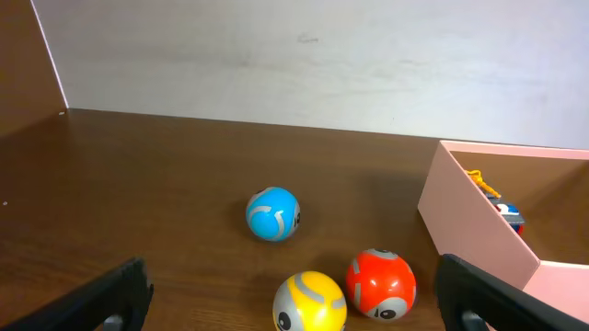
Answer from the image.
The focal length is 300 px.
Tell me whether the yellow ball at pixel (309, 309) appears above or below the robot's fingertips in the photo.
below

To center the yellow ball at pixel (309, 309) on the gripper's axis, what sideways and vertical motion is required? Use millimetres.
11 millimetres to the right, then 118 millimetres down

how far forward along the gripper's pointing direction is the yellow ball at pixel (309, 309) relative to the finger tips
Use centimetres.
8 centimetres

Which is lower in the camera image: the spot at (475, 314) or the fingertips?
the spot at (475, 314)

